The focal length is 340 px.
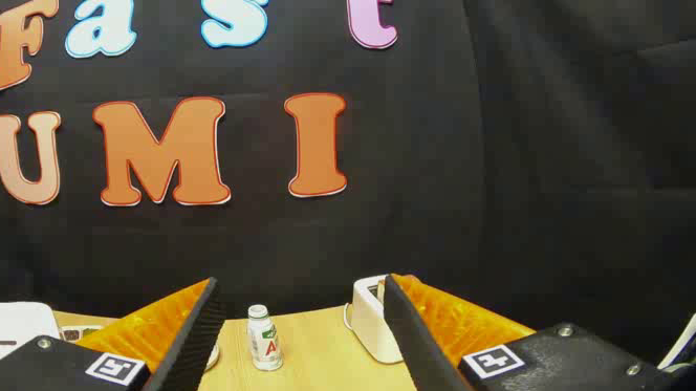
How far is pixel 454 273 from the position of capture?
1083mm

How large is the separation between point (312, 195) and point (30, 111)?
2.840 ft

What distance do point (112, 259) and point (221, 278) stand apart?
322 mm

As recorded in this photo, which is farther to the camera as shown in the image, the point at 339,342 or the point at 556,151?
the point at 556,151

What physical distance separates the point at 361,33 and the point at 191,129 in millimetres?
559

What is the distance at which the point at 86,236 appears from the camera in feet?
2.40

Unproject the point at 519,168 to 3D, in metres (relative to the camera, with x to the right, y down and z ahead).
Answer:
(0.525, -0.068, 0.929)

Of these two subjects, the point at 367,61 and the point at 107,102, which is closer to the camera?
the point at 107,102

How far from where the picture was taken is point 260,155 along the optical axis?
32.13 inches

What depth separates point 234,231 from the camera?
83.8 centimetres

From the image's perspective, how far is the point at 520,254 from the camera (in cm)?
93.5

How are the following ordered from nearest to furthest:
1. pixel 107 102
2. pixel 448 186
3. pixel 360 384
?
1. pixel 360 384
2. pixel 107 102
3. pixel 448 186

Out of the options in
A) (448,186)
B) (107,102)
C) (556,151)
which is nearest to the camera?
(107,102)

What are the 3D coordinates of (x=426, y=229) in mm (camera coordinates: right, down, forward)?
(240, 122, 1011)

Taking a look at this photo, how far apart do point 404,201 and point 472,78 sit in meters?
0.52

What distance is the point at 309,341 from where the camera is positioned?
70.4 centimetres

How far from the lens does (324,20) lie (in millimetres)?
798

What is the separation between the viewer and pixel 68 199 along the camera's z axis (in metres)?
0.69

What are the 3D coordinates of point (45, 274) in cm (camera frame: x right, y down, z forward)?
(-92.1, 35.9, 71.8)

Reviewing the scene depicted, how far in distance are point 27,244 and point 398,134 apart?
1225mm

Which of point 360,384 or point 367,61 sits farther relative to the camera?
point 367,61

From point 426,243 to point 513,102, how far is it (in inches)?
22.01

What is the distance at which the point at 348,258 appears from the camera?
95.1cm
